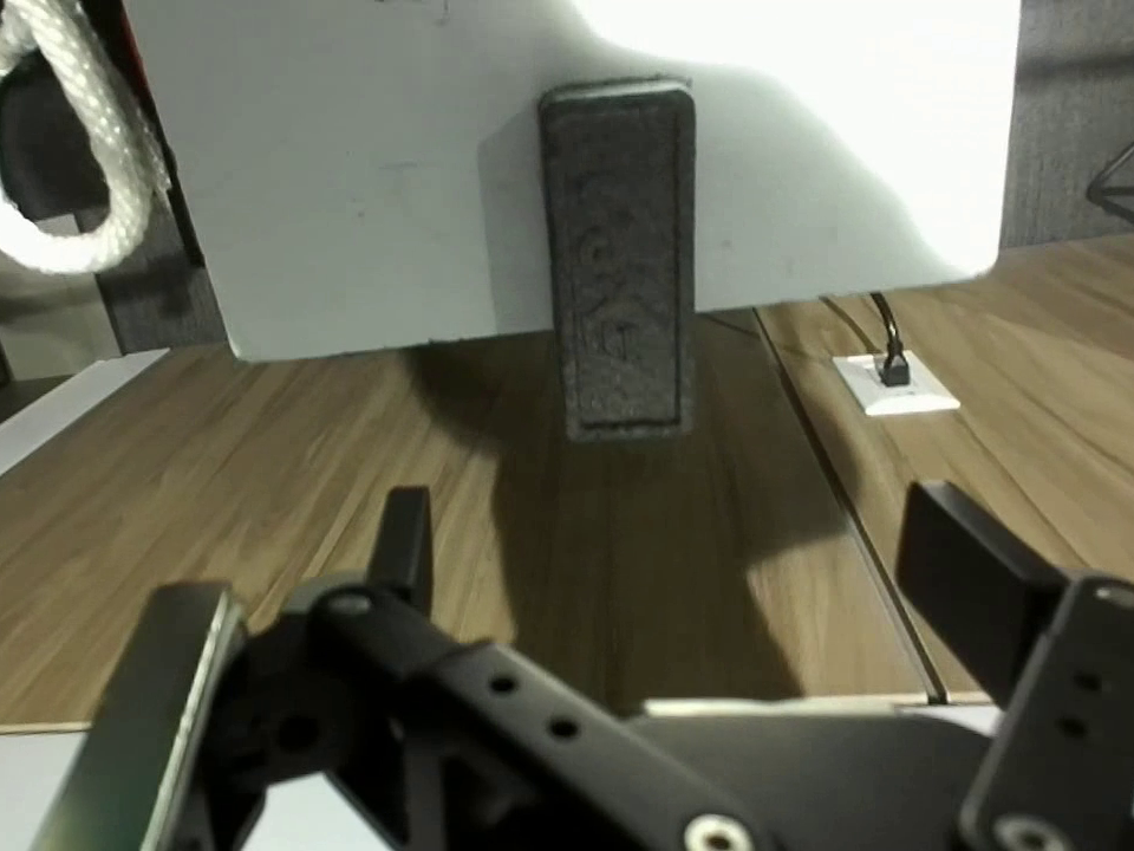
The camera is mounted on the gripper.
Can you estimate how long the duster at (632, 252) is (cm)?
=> 13.0 cm
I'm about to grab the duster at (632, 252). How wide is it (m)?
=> 0.050 m
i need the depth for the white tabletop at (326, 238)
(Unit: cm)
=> 33.7 cm
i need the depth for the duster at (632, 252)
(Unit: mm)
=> 304 mm
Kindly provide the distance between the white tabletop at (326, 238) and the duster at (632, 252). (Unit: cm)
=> 12.0 cm
